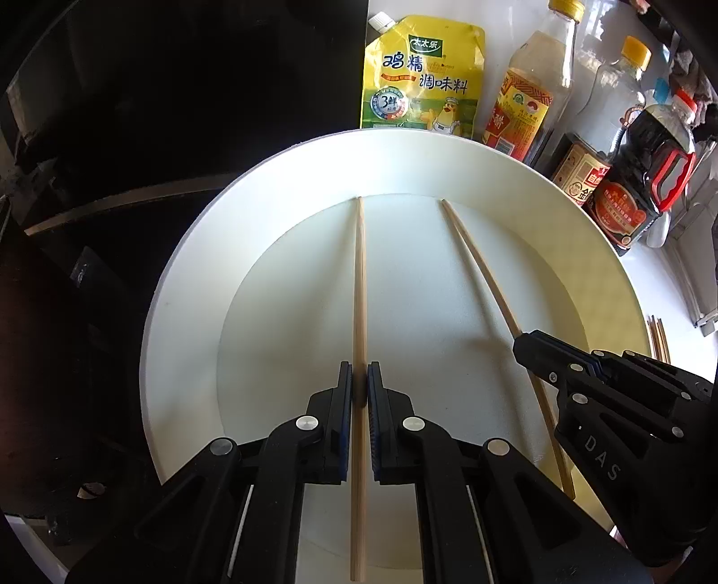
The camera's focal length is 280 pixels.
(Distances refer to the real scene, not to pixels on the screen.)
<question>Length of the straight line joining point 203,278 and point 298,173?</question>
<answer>That's roughly 9 centimeters.</answer>
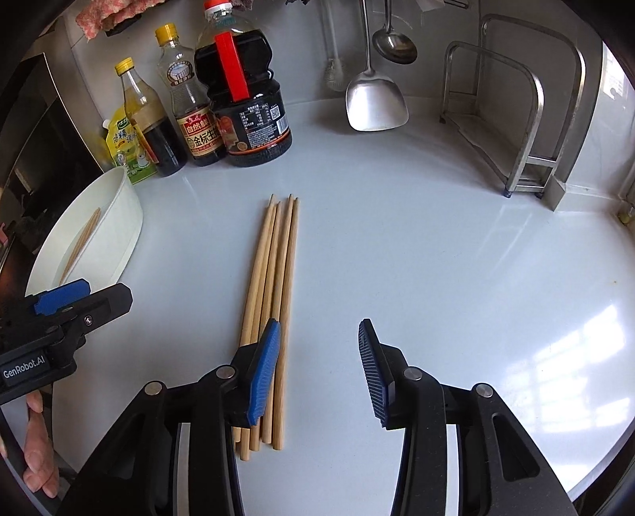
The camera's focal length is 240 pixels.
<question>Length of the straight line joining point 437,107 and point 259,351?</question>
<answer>That's roughly 48 centimeters.</answer>
